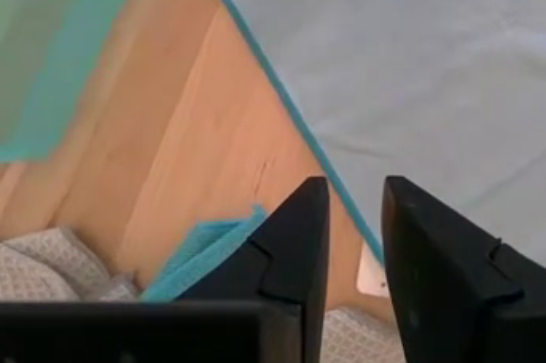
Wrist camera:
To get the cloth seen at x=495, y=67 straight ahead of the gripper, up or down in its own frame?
down
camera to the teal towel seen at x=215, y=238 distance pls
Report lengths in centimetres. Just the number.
33.9
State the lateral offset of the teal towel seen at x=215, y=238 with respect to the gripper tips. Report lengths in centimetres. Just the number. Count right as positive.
-7.1
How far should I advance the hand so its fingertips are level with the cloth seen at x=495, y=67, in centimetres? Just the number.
27.2
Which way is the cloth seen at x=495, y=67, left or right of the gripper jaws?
right
